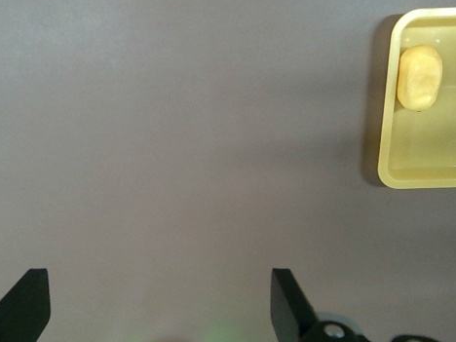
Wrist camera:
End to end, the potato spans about 9.0 cm.
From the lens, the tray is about 55.4 cm away.
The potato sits 51.7 cm from the camera.
